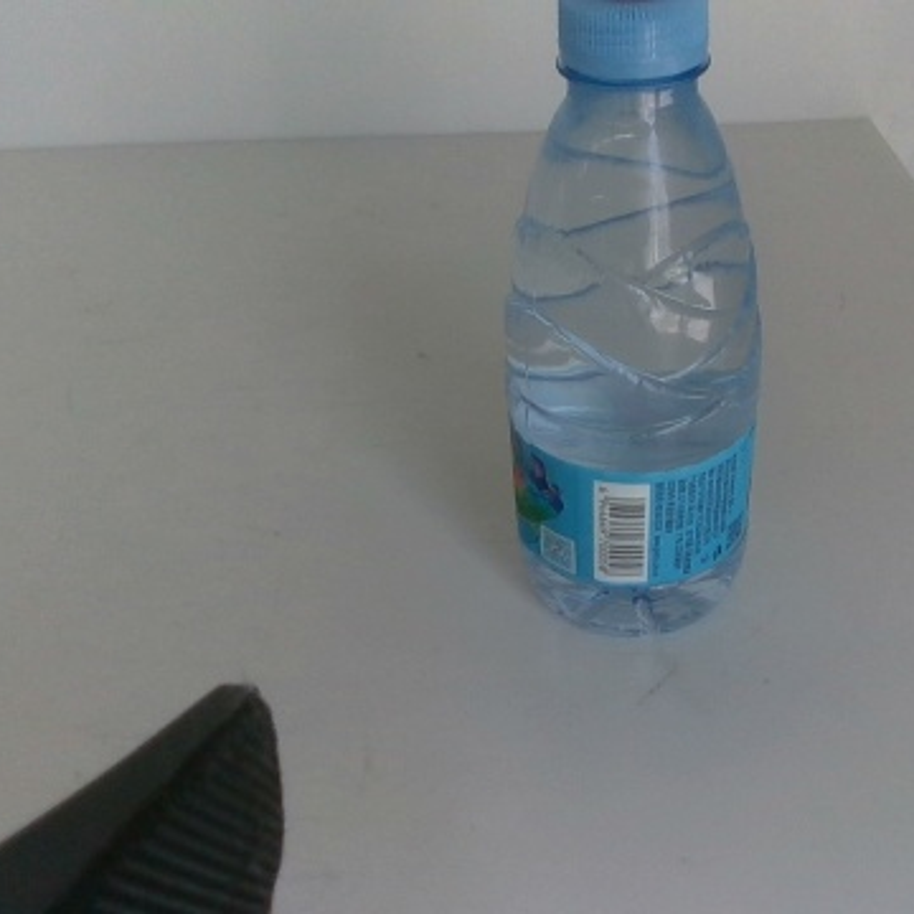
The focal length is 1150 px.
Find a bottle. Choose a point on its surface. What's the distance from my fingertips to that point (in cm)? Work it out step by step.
Where the fingertips would meet: at (632, 761), depth ≈ 11.9 cm
Bottle: at (633, 316), depth ≈ 25.9 cm
Forward = object depth - fingertip depth = 25.9 - 11.9 = 14.0 cm
Right of the fingertips ≈ 0.8 cm
Down from the fingertips ≈ -6.3 cm
Straight-line distance = √(forward² + right² + down²) = √(14.0² + 0.8² + (-6.3)²) = 15.4 cm
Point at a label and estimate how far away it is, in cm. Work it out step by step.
Position in the image: (623, 529)
Opposite edges: (516, 509), (747, 507)
Size in the image = √((747 - 516)² + (509 - 507)²) = 231 px
Actual size ≈ 6.1 cm
Distance from the camera = focal length · actual size / size in the image = 1150 · 6.1 / 231 = 30.4 cm
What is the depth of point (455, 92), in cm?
60.8
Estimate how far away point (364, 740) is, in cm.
29.3
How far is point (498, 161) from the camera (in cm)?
59.2
